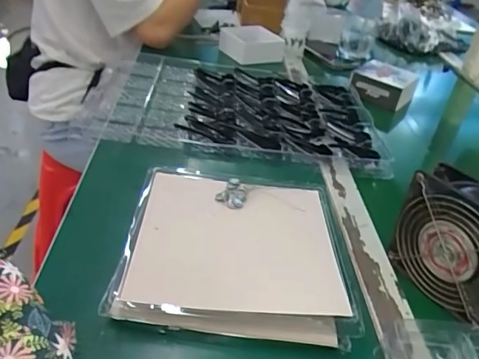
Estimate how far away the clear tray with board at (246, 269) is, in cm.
45.9
